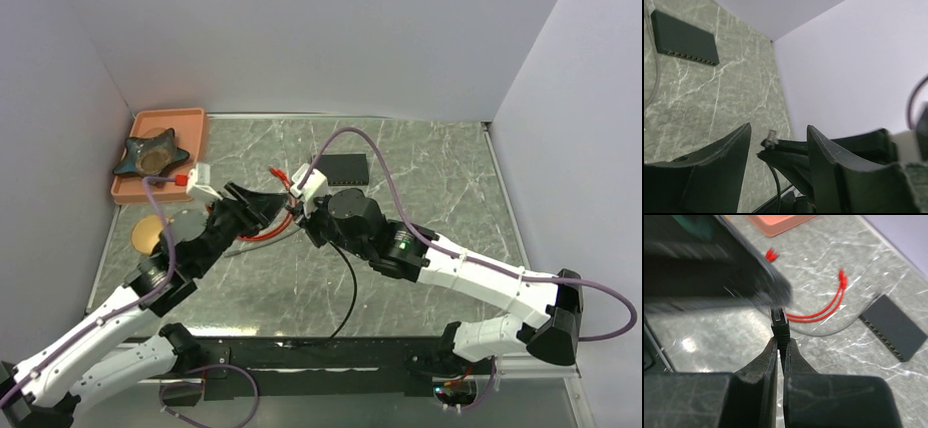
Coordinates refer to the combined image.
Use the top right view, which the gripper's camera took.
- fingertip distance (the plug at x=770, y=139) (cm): 2.8
